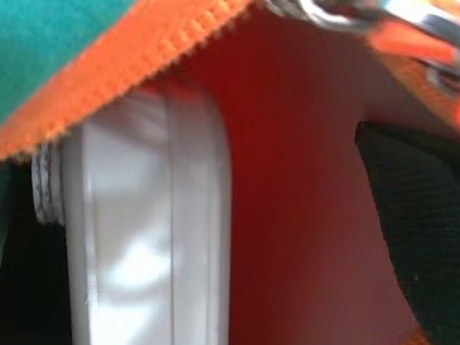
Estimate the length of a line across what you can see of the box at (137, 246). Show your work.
True size ~ 2.5 cm
Edge pixels: (66, 246), (229, 246)
Size in the image = 229 - 66 = 163 px
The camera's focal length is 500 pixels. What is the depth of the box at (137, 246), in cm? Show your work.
Depth = focal length * true size / size in the image = 500 * 2.5 / 163 = 7.7 cm
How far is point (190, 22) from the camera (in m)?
0.062
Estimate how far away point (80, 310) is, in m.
0.074
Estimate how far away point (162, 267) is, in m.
0.074
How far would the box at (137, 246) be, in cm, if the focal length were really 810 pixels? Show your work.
Depth = focal length * true size / size in the image = 810 * 2.5 / 163 = 12.4 cm
